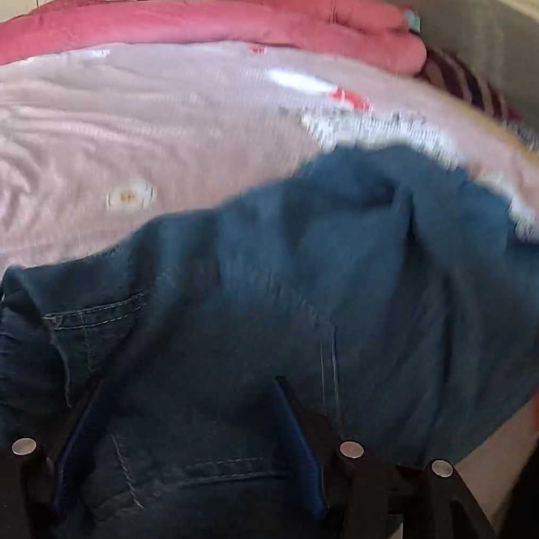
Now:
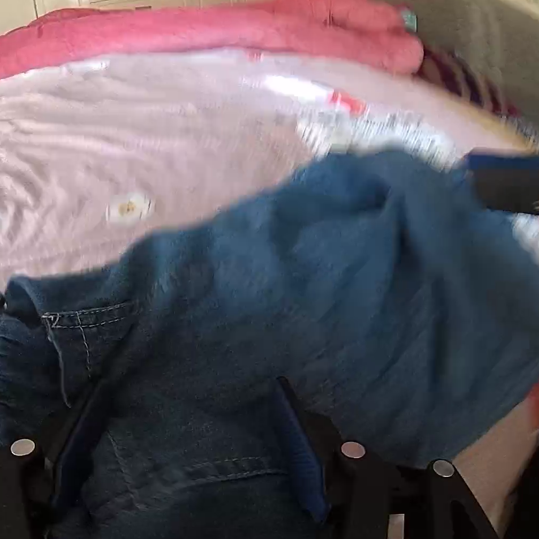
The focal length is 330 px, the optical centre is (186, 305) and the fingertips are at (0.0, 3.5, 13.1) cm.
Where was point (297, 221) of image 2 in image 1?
[305, 214]
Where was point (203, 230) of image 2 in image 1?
[211, 217]
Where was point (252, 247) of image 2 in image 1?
[260, 239]
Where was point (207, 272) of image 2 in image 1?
[212, 266]
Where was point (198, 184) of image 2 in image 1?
[202, 174]
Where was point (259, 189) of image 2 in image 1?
[264, 181]
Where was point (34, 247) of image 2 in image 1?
[30, 234]
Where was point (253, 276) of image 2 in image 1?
[260, 270]
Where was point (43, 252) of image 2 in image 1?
[39, 239]
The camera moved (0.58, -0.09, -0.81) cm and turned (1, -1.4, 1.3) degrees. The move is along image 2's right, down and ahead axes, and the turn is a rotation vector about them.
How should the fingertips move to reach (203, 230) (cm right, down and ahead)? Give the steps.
Same point in image 1: (211, 217)
Lens distortion: small
With the camera's turn undone = (211, 217) rotated by (-1, 1.4, -1.3) degrees = (217, 222)
Shift in x = 217 - 203 = 14 px
Pixels from centre = 217 - 186 = 31 px
Depth = (focal length × move right - pixels from centre × move ahead) / shift = (330 × 0.58 - 31 × (-0.81)) / 14 = (191.4 - (-25.11)) / 14 = 216.51 / 14 = 15.5 cm
Right of the camera = (x - centre x) × depth / focal length = (203 - 186) × 15.5 / 330 = 0.8 cm
Down from the camera = (y - centre y) × depth / focal length = (230 - 305) × 15.5 / 330 = -3.5 cm
From the fingertips = (right, down, depth) - fingertips = (0.8, -3.5, 15.5) - (0.0, 3.5, 13.1) = (0.8, -7.0, 2.4) cm
If I closed now, would that point be between the fingertips? no
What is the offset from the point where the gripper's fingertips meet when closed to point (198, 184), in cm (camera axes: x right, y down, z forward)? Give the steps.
Same point in image 1: (202, 174)
Lens distortion: small
With the camera's turn undone = (202, 174) rotated by (-1, 1.4, -1.3) degrees = (207, 180)
Shift in x = 207 - 198 = 9 px, too small to triangulate
Estimated depth ≈ 23.9 cm
Right of the camera ≈ 1.0 cm
Down from the camera ≈ -9.2 cm
From the fingertips = (right, down, depth) - fingertips = (1.0, -9.2, 23.9) - (0.0, 3.5, 13.1) = (1.0, -12.7, 10.8) cm
If I closed now, would that point be between the fingertips? no
